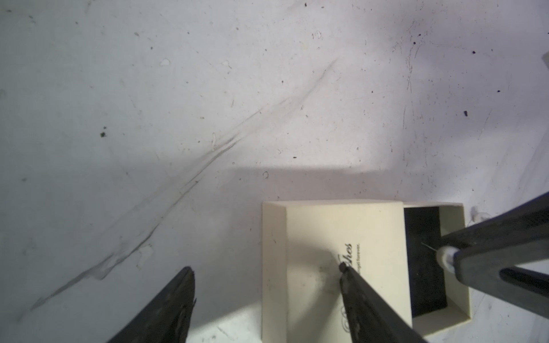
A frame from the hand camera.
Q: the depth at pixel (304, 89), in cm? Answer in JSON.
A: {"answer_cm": 13.9}
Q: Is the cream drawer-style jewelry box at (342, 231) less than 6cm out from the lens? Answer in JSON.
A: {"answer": false}
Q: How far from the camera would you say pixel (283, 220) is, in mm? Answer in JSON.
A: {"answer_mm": 95}
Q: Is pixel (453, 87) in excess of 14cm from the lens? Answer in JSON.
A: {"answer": true}
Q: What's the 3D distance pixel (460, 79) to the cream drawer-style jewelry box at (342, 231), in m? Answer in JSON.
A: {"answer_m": 0.239}
